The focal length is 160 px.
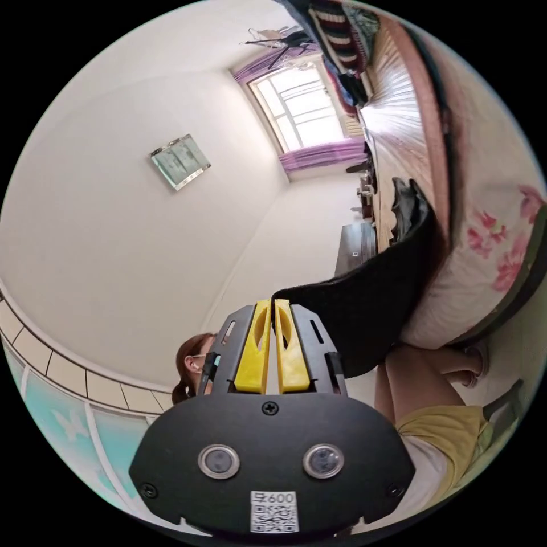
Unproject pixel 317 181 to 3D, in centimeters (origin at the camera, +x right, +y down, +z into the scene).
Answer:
(131.2, -279.1, 396.2)

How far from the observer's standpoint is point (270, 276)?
278.2 centimetres

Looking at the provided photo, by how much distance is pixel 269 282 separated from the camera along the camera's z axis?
271.9cm

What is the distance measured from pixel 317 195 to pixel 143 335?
14.917ft

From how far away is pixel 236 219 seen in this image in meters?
3.123

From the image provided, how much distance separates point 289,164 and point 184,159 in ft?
10.329

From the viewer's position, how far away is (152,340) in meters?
2.035

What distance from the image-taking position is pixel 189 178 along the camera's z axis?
213.2 centimetres

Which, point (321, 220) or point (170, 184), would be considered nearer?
point (170, 184)

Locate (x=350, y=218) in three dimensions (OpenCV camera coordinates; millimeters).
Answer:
(1500, -1164, 2705)

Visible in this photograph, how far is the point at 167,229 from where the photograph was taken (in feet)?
6.805

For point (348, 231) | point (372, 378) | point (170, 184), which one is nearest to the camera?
point (372, 378)

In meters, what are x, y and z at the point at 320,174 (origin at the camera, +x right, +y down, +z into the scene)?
(1.439, -3.063, 3.946)

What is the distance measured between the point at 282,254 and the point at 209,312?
173.2cm

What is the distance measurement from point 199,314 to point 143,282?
1137mm

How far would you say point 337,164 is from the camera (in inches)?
138.31

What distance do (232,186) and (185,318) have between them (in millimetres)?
2666

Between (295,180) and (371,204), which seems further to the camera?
(295,180)

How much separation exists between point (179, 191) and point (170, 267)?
1218 mm

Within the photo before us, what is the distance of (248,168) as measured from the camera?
3132mm

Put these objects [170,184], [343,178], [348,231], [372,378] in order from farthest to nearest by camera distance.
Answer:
1. [343,178]
2. [348,231]
3. [170,184]
4. [372,378]

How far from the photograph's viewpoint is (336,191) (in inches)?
131.90
